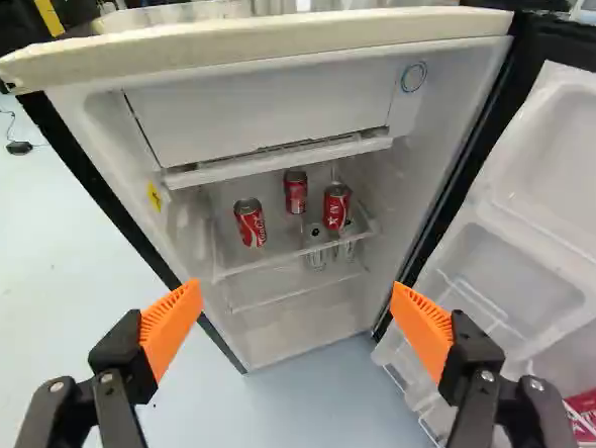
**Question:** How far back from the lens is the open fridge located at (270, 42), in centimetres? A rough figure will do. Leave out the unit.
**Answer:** 19

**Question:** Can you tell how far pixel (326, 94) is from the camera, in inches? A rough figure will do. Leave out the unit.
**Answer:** 13

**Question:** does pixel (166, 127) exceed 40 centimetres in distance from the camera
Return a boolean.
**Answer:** False

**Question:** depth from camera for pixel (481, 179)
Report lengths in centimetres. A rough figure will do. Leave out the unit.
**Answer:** 26

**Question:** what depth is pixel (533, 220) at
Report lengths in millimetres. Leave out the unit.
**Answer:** 262

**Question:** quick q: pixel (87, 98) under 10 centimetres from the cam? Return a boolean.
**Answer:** False

